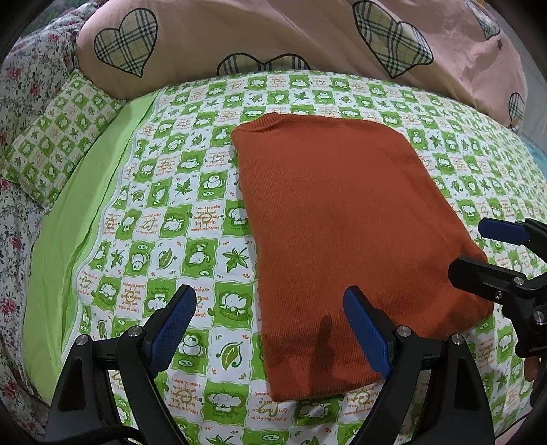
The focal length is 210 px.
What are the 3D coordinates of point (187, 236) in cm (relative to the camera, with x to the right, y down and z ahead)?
(-9.2, 0.7, 22.4)

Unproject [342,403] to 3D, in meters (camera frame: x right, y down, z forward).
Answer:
(0.063, 0.148, 0.127)

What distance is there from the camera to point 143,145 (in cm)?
30.0

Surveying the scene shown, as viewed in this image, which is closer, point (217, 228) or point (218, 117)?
point (217, 228)

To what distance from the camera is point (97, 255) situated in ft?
0.711

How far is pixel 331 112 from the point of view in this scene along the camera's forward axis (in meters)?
0.293

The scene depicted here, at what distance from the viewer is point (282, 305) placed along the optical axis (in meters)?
0.151

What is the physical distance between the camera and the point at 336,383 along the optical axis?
12.2cm

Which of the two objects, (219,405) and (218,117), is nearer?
(219,405)

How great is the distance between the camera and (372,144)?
0.749 feet

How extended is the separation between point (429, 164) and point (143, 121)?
1.745ft

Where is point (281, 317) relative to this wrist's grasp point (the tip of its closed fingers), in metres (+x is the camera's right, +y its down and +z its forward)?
(0.009, 0.030, 0.017)

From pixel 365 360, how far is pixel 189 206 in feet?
0.795

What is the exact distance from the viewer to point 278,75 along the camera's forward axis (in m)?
0.331

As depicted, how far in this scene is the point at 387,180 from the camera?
0.649 ft

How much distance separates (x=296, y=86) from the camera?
32.4 centimetres

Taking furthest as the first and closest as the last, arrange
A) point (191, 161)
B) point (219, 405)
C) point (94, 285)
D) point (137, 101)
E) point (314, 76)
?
1. point (137, 101)
2. point (314, 76)
3. point (191, 161)
4. point (94, 285)
5. point (219, 405)

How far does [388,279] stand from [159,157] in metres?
0.339

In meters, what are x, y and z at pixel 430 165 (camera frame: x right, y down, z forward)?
(0.253, -0.102, 0.250)

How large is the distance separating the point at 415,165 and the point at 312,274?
191mm

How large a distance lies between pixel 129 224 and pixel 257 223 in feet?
0.609

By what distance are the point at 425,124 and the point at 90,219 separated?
594 mm

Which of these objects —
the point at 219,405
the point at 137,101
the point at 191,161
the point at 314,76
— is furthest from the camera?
the point at 137,101

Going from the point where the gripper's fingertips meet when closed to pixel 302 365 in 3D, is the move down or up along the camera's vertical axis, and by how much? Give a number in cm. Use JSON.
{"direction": "down", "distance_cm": 6.6}

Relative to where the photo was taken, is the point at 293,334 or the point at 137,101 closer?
the point at 293,334

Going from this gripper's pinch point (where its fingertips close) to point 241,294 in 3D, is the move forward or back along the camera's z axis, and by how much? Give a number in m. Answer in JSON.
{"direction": "forward", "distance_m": 0.057}

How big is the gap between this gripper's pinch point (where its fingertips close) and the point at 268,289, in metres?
0.031
